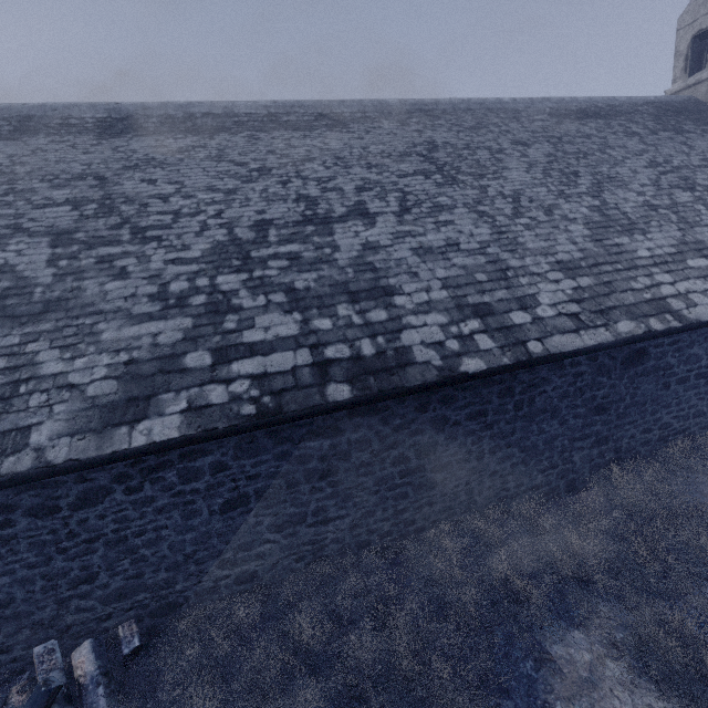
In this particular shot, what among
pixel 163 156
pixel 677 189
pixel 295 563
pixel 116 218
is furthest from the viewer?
pixel 677 189

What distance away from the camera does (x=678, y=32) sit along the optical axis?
13.5m

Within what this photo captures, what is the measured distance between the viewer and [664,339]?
640 cm

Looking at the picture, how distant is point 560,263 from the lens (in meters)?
6.79

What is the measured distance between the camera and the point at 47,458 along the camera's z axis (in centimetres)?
388

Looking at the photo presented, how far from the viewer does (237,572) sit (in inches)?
195

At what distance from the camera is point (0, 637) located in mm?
4242

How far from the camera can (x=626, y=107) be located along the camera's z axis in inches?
474

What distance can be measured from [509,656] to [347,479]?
267 centimetres

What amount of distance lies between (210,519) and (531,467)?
16.9 feet

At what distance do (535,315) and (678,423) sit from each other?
4.01 m

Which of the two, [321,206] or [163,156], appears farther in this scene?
[163,156]

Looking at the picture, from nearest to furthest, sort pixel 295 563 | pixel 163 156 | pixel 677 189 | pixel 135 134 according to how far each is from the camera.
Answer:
pixel 295 563
pixel 163 156
pixel 135 134
pixel 677 189

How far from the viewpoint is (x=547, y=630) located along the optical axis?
4188 mm

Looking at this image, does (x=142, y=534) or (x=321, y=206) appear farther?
(x=321, y=206)

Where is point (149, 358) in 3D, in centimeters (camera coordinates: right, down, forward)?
(-272, 7, 472)

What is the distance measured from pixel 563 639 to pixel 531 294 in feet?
16.1

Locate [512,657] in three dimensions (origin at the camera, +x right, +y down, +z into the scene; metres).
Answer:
(1.82, 3.48, 4.05)

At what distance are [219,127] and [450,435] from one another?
919cm

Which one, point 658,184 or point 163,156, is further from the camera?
point 658,184

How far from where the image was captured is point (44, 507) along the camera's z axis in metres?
4.09

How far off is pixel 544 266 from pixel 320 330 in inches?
179

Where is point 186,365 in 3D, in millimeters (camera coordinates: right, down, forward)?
(-2236, 155, 4723)
